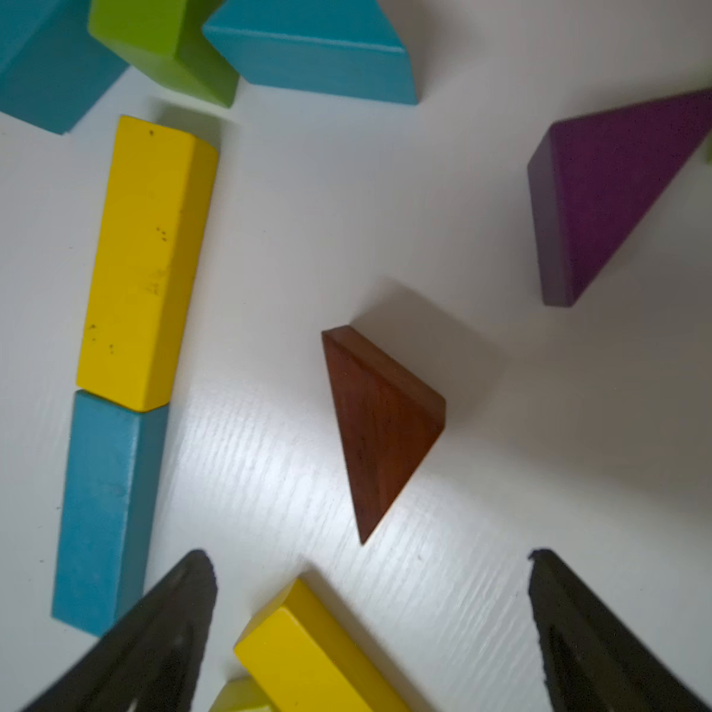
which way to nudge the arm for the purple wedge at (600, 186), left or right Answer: right
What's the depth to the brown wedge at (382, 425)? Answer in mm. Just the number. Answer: 109
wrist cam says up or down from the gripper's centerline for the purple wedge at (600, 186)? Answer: up
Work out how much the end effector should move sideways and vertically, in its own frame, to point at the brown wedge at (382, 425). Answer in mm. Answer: 4 right / 22 up
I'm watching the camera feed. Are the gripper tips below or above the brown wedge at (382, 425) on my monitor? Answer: below
